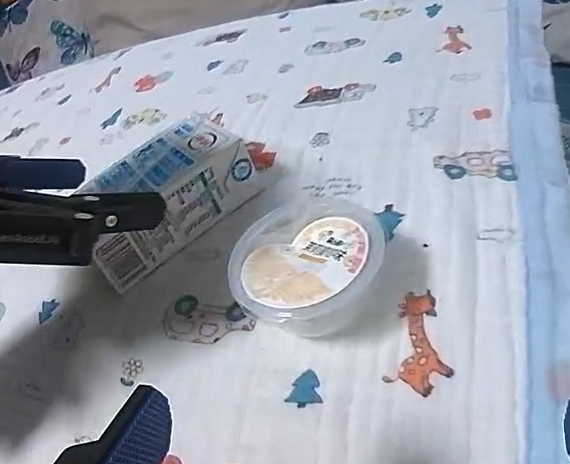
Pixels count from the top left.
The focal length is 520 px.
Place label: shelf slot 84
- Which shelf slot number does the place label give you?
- The label gives shelf slot 84.
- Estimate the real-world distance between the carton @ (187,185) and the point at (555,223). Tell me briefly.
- 0.194 m or so.
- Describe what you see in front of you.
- A blue and white carton and a round, clear plastic container with a label on its lid are lying on a white cloth printed with animals, cars and trees, with dark gripper parts at the left edge.
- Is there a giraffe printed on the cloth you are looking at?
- Yes, there is a giraffe printed on the cloth.
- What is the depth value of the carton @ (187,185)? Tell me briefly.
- 0.283 m from the camera.
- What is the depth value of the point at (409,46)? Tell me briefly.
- The point at (409,46) sits about 0.402 m away.
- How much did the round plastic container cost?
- Can't tell from a photo.
